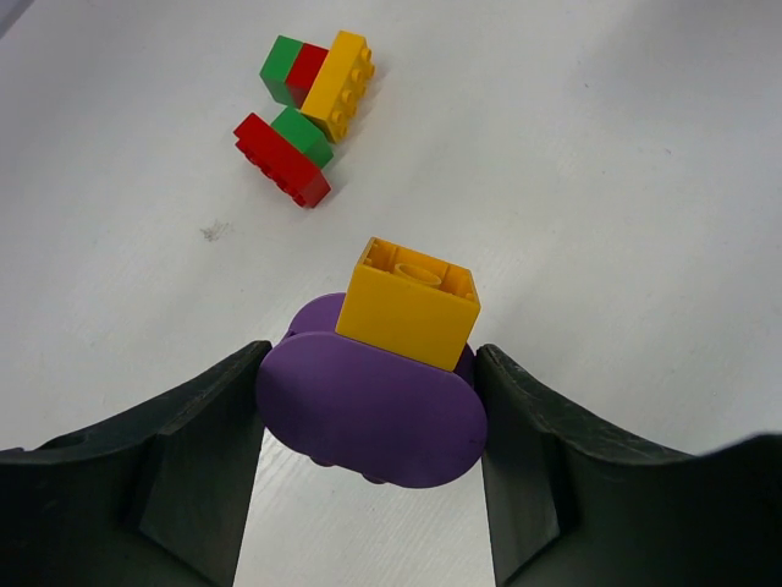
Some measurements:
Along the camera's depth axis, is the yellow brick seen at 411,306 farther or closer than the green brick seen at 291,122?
Closer.
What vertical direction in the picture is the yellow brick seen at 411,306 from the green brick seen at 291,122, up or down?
Down.
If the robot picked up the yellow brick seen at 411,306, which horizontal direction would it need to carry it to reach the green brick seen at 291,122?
Left.
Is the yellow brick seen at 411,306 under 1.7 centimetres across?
No.
